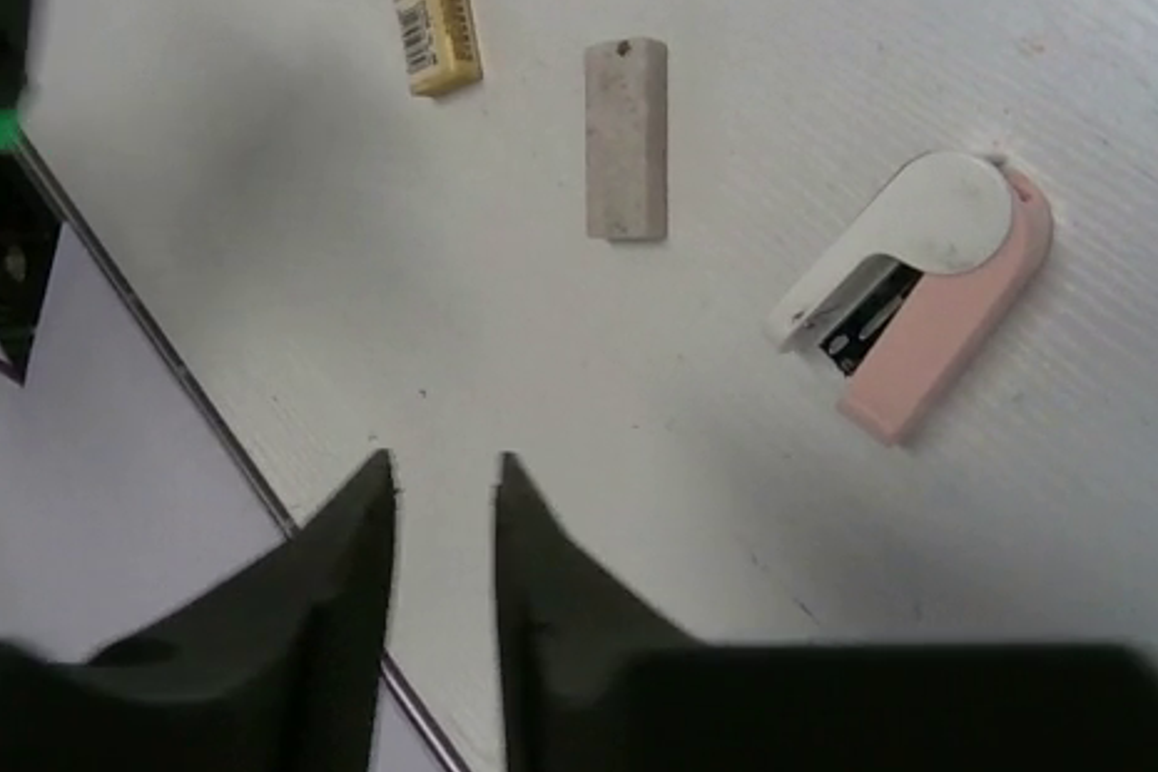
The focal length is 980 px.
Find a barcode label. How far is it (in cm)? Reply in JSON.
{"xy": [417, 18], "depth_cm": 31.3}
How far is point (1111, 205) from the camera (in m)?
0.20
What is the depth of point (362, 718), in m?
0.10
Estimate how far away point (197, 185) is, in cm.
42.9
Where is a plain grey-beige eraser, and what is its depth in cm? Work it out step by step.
Pixel: (626, 73)
Opposite edges: (626, 41), (626, 240)
Apparent size = 240 - 41 = 199 px
Actual size ≈ 5.5 cm
Depth = focal length * actual size / apparent size = 980 * 5.5 / 199 = 27.1 cm
